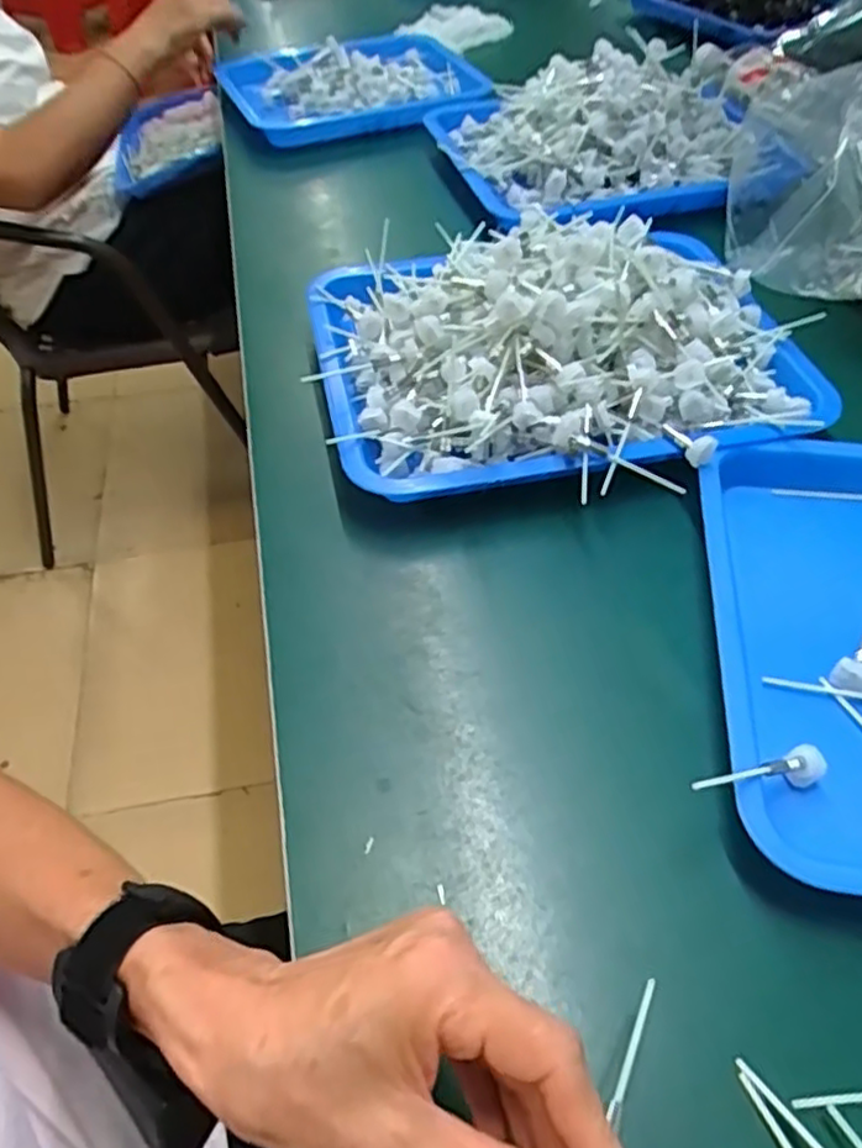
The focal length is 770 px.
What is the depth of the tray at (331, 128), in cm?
91.6
